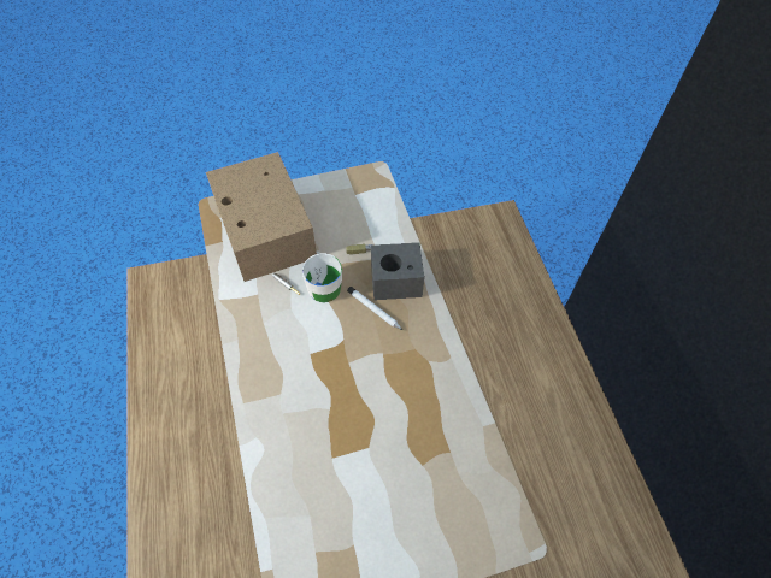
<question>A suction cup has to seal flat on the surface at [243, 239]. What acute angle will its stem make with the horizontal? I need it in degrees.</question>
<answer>90</answer>
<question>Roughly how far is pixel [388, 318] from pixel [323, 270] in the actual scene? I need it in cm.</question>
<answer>13.1</answer>
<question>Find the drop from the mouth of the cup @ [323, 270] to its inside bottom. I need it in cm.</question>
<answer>4.7</answer>
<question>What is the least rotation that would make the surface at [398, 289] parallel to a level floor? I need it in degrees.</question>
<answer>90</answer>
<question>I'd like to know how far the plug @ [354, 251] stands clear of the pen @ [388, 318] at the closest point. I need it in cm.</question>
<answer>6.5</answer>
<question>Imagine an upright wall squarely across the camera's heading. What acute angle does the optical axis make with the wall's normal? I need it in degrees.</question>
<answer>57</answer>
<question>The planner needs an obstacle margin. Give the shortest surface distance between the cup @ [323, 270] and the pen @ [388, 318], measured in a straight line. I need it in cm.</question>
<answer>1.0</answer>
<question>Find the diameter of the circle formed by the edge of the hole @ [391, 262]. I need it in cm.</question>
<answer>3.2</answer>
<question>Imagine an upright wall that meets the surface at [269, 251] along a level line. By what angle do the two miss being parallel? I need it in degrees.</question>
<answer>0</answer>
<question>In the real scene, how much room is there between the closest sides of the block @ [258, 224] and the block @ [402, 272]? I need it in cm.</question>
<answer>8.8</answer>
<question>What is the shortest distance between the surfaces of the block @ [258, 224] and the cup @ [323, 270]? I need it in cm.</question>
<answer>3.1</answer>
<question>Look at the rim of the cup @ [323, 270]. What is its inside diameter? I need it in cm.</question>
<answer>5.6</answer>
